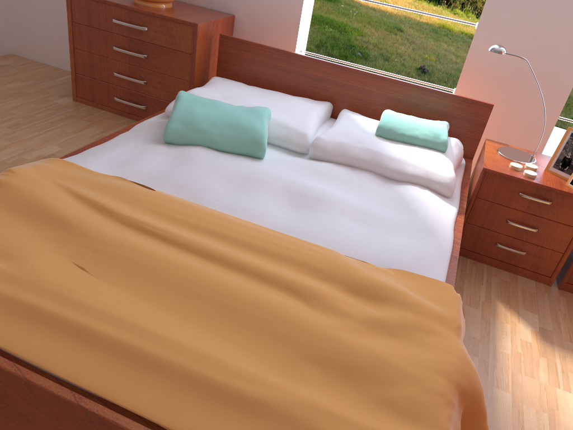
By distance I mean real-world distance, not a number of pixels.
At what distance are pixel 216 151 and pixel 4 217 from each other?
0.81 metres

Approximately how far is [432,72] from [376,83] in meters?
2.38

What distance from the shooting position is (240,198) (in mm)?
1698

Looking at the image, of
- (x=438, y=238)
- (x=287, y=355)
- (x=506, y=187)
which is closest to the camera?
(x=287, y=355)

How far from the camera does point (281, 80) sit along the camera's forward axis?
2.62m

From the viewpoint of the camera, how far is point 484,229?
6.92 ft

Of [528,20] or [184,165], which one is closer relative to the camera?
[184,165]

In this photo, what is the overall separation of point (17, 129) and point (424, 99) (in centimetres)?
206

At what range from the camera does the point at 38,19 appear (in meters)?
3.32

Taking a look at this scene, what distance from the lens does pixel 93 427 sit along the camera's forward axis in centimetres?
98

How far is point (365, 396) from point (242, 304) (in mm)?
360

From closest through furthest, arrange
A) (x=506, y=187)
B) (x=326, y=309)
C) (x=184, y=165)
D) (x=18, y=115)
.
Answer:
(x=326, y=309) < (x=184, y=165) < (x=506, y=187) < (x=18, y=115)

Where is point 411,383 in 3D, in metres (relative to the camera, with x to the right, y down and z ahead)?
(0.27, 0.37, 1.08)

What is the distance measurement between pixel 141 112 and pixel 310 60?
1025 millimetres

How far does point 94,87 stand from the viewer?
9.47ft

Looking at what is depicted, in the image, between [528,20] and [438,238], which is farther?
[528,20]

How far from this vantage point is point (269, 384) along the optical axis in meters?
1.03

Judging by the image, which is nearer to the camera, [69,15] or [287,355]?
[287,355]

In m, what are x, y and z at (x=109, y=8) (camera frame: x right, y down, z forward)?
(-0.93, -1.09, 2.62)

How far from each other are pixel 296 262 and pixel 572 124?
12.5 ft

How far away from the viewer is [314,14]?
4.57 metres

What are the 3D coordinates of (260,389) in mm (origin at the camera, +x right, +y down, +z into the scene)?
(-53, 355, 1011)

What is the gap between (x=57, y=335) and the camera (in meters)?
1.07
